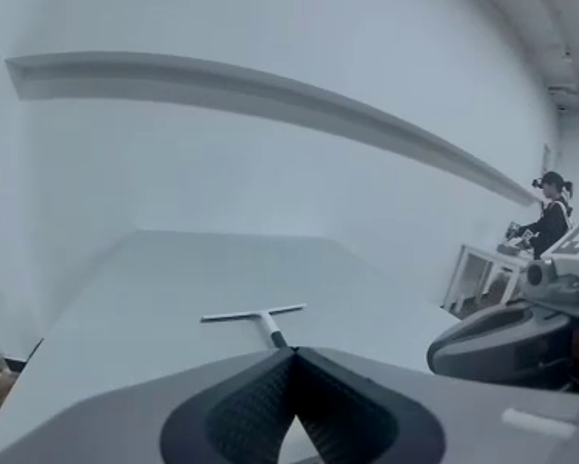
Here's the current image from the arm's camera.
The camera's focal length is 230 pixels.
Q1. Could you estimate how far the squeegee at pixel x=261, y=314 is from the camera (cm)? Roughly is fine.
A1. 50 cm

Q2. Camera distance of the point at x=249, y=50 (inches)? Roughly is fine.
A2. 33 in

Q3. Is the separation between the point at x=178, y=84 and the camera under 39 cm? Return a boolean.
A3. false

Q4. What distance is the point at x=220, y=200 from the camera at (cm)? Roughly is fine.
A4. 108 cm

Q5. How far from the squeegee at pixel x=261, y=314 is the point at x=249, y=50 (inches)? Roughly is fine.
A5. 40 in

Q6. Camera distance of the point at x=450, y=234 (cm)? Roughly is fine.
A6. 182 cm

